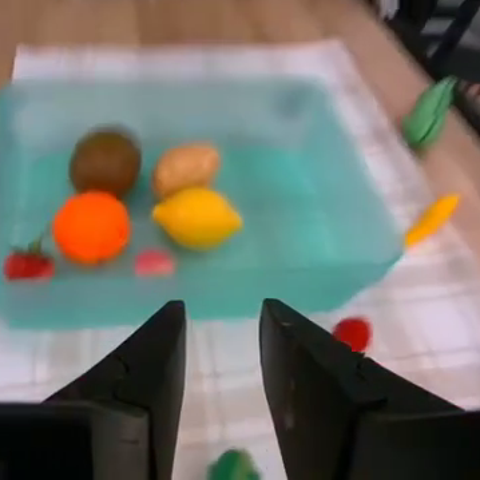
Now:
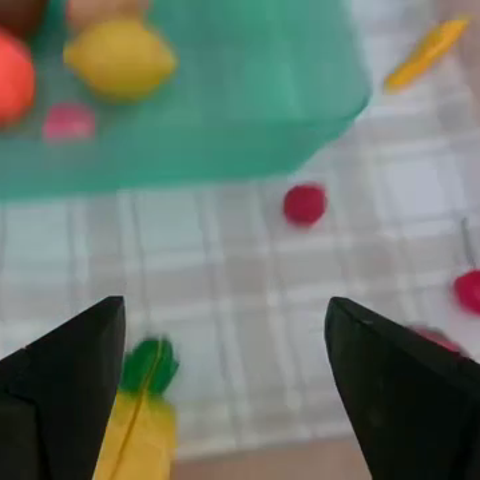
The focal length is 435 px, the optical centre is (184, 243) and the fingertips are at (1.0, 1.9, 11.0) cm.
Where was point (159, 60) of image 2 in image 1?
[229, 215]
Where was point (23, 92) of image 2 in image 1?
[121, 239]
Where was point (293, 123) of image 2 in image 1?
[336, 267]
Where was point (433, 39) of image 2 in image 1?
[434, 208]
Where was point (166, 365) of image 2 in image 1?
[250, 476]
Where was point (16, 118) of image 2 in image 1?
[113, 258]
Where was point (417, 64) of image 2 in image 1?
[425, 227]
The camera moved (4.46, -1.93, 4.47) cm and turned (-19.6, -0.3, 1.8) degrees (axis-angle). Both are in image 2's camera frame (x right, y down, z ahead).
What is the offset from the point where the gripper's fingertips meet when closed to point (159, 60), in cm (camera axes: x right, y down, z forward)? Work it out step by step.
In image 1: (229, 215)
Lens distortion: small
Corrected for the turn = (229, 215) rotated by (19.6, 0.3, -1.8) degrees = (232, 54)
Parallax in x = 232 - 159 = 73 px
Pixels from centre = 232 - 184 = 48 px
Depth = (focal length * move right - pixels from centre * move ahead) / parallax = (435 * 4.46 - 48 * 4.47) / 73 = (1940.1 - 214.56) / 73 = 1725.54 / 73 = 23.6 cm
Right of the camera = (x - centre x) * depth / focal length = (159 - 184) * 23.6 / 435 = -1.4 cm
Down from the camera = (y - centre y) * depth / focal length = (60 - 243) * 23.6 / 435 = -9.9 cm
Offset = (right, down, depth) - fingertips = (-1.4, -9.9, 23.6) - (1.0, 1.9, 11.0) = (-2.4, -11.8, 12.6) cm
Between the fingers? no
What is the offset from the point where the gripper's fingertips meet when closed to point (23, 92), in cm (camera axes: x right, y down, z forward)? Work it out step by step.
In image 1: (121, 239)
Lens distortion: small
Corrected for the turn = (121, 239) rotated by (19.6, 0.3, -1.8) degrees = (117, 86)
Parallax in x = 117 - 23 = 94 px
Pixels from centre = 117 - 184 = -67 px
Depth = (focal length * move right - pixels from centre * move ahead) / parallax = (435 * 4.46 - (-67) * 4.47) / 94 = (1940.1 - (-299.49)) / 94 = 2239.59 / 94 = 23.8 cm
Right of the camera = (x - centre x) * depth / focal length = (23 - 184) * 23.8 / 435 = -8.8 cm
Down from the camera = (y - centre y) * depth / focal length = (92 - 243) * 23.8 / 435 = -8.3 cm
Offset = (right, down, depth) - fingertips = (-8.8, -8.3, 23.8) - (1.0, 1.9, 11.0) = (-9.8, -10.2, 12.8) cm
Between the fingers? no
